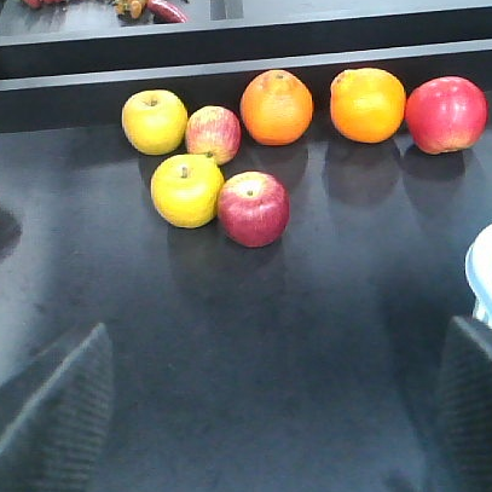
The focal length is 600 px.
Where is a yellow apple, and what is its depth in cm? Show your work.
Pixel: (154, 115)
Edge pixels: (122, 122), (186, 122)
Apparent span = 186 − 122 = 64 px
Real span ≈ 7.6 cm
Distance from the camera = focal length × real span ÷ apparent span = 600 × 7.6 ÷ 64 = 71.2 cm
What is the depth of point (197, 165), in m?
0.646
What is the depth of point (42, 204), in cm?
70.1
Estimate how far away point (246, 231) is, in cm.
61.0
